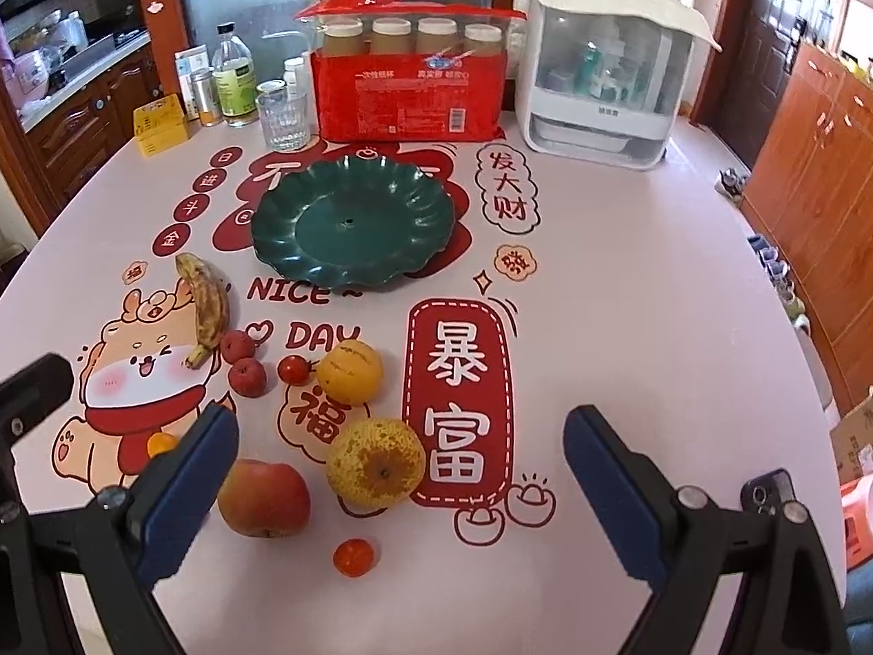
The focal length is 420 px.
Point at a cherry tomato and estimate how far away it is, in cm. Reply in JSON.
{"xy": [355, 556], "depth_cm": 25.2}
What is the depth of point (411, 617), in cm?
23.8
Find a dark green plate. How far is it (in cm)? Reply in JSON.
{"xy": [355, 220], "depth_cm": 50.7}
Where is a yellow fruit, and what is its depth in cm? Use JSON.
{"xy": [378, 460], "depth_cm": 27.1}
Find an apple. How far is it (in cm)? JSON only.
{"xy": [263, 500], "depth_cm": 24.3}
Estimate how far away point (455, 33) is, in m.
0.522
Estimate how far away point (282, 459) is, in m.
0.322
